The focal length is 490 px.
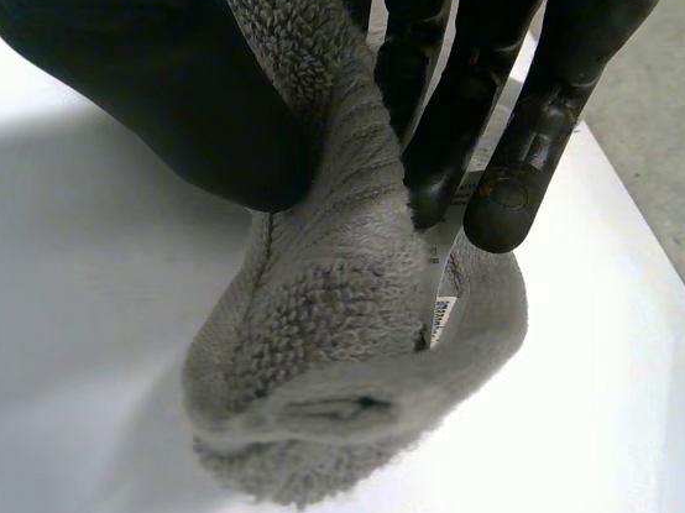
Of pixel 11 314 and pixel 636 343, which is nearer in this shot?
pixel 11 314

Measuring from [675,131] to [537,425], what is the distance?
48.5cm

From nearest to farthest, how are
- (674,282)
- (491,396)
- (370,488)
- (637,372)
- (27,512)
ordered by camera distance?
(27,512) < (370,488) < (491,396) < (637,372) < (674,282)

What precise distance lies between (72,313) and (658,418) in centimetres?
38.3

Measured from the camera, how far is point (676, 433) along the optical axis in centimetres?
36.1

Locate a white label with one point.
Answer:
(443,314)

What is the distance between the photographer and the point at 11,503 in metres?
0.104

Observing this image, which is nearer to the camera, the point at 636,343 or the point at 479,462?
the point at 479,462

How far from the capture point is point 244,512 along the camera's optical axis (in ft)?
0.437

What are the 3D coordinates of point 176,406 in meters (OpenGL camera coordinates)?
(-0.044, -0.040, -0.131)

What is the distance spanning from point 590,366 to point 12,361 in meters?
0.302

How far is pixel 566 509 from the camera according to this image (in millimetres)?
227

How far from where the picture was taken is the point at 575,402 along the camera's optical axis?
0.889ft

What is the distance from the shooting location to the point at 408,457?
176 millimetres

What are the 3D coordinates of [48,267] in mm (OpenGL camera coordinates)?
(-76, -3, -126)

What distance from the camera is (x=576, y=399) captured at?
0.894ft

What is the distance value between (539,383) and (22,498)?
0.225 metres

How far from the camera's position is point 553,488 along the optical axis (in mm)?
226
